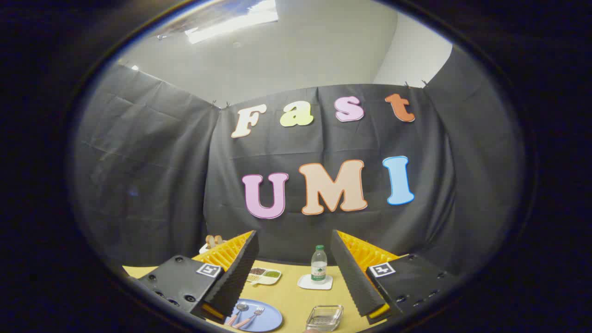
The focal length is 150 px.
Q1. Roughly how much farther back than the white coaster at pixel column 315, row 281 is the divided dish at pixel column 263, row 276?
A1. about 7.3 centimeters

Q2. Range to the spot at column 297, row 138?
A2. about 91.7 centimeters

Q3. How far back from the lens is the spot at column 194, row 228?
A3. about 82.2 centimeters

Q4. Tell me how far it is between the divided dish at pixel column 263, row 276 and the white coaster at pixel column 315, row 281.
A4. about 24.0 centimeters

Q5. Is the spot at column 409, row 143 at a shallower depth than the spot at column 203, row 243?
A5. yes

